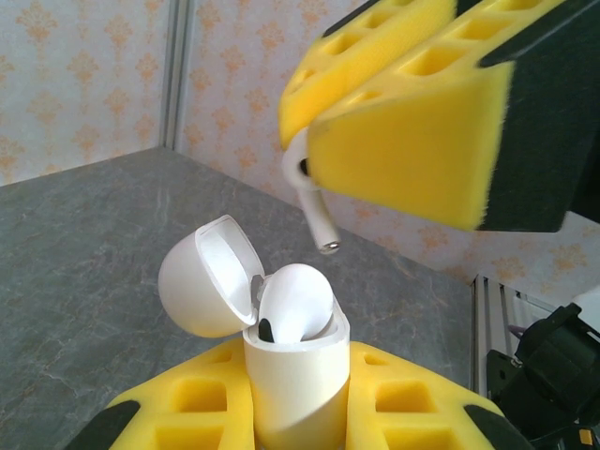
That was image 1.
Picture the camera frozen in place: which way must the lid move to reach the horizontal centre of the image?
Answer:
right
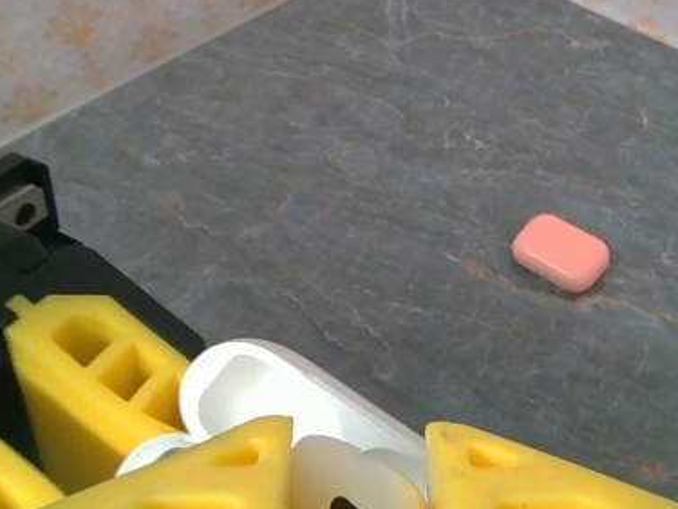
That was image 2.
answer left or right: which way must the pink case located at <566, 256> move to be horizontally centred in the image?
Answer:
left
